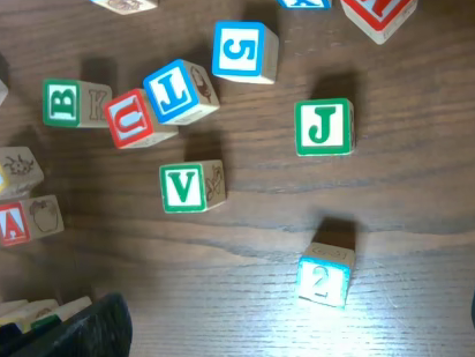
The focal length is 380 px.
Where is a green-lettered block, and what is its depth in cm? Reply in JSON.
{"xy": [325, 134], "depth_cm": 20.3}
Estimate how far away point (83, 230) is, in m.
0.289
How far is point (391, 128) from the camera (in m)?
0.224
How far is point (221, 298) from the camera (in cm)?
26.6
